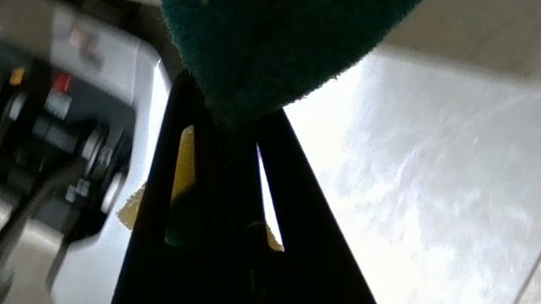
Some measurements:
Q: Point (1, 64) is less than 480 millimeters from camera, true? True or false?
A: false
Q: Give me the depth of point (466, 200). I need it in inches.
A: about 46.1 inches
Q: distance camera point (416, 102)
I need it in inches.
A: about 44.7 inches
